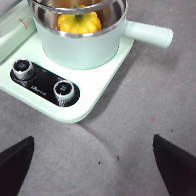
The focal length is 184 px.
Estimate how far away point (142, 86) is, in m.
0.393
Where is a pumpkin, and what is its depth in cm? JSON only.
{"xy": [79, 22], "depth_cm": 32.6}
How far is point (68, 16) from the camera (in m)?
0.331
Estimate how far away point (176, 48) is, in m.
0.449
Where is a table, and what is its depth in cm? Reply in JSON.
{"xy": [171, 94], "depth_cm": 38.6}
